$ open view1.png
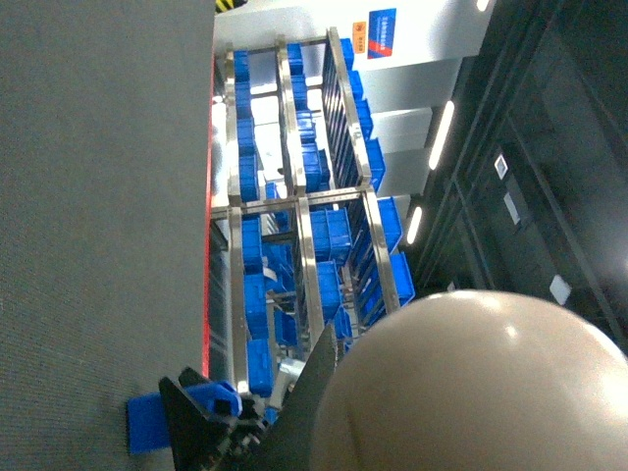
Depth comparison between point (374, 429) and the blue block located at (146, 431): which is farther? The blue block located at (146, 431).
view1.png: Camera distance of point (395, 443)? 8.3 centimeters.
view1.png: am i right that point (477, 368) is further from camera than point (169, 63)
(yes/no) No.
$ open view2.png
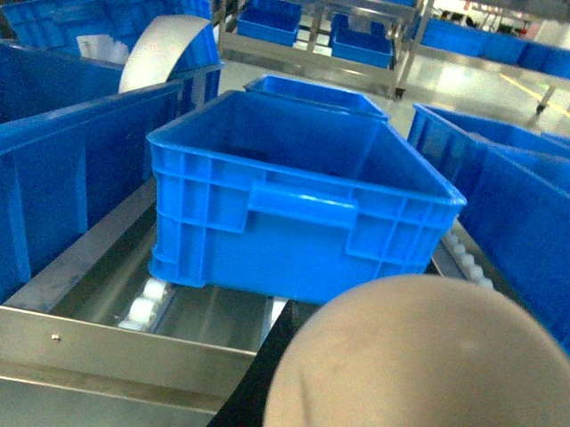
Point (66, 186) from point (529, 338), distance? 42.4 centimeters.
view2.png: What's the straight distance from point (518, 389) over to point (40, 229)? 40.9 centimeters.
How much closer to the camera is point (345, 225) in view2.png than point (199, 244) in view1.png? 35.2 centimeters.
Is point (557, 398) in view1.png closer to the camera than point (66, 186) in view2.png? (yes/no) Yes.
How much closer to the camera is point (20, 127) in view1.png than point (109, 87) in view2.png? 39.2 centimeters.
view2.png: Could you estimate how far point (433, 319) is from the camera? 7.5 centimeters.
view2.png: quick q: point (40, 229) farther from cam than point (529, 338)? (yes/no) Yes.
